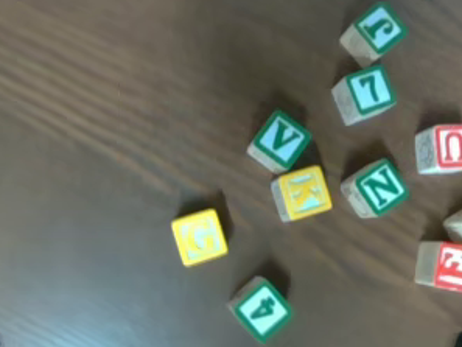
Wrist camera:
Two claims: the yellow-topped cube seen at (196, 229) is to the left of the green-framed cube seen at (276, 148), or the yellow-topped cube seen at (196, 229) is to the right of the green-framed cube seen at (276, 148), from the camera's view. Which direction appears in the true claim: right or left?
Answer: Left.
Imagine a barrier running down the right edge of the frame. Which would be nearer to it sideways, the yellow-topped cube seen at (196, 229) or the green-framed cube seen at (276, 148)?
Answer: The green-framed cube.
If the photo is cropped starting at the lower edge, would the green-framed cube seen at (276, 148) be removed before the yellow-topped cube seen at (196, 229)?
Answer: No.
